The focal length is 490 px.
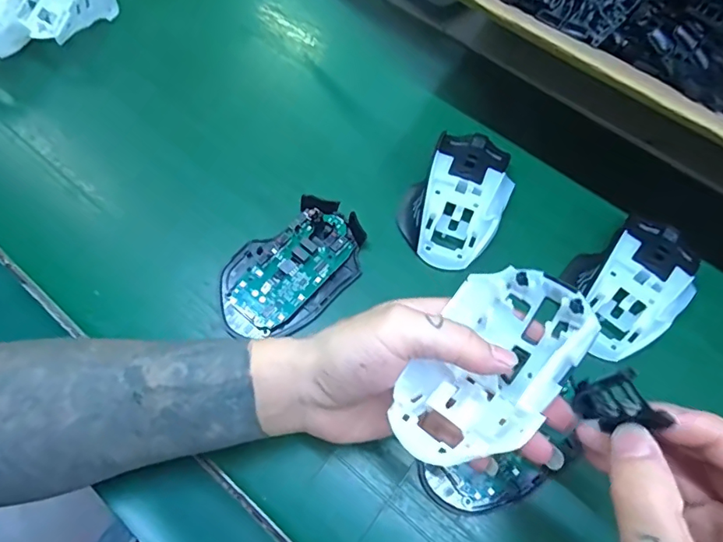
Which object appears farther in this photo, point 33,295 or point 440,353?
point 33,295

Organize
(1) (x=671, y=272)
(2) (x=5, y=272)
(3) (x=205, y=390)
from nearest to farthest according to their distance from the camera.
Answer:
1. (3) (x=205, y=390)
2. (1) (x=671, y=272)
3. (2) (x=5, y=272)

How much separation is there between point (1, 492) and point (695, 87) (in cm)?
46.3

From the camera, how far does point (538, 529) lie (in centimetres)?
28.0

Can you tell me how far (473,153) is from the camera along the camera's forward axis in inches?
14.10

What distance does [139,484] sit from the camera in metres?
0.285

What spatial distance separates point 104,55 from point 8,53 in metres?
0.080

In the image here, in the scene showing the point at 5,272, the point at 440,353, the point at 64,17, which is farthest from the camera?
the point at 64,17

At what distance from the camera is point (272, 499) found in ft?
0.976

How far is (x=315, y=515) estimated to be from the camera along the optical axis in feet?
0.959

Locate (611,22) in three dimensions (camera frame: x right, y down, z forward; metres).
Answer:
(0.167, -0.165, 0.324)

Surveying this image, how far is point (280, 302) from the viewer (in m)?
0.337

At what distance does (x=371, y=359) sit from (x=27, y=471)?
18.4 cm

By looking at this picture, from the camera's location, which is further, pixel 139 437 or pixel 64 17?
pixel 64 17

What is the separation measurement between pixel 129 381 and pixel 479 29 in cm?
43.6

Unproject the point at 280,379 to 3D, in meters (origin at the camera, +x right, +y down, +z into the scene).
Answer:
(-0.041, 0.055, 0.248)

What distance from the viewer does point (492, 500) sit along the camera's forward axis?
28.9 cm

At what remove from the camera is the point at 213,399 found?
0.828 feet

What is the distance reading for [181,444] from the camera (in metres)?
0.263

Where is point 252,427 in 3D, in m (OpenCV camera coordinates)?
(-0.058, 0.083, 0.260)

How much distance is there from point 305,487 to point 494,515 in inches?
4.46

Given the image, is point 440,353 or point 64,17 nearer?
point 440,353

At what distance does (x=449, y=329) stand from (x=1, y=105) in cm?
46.0
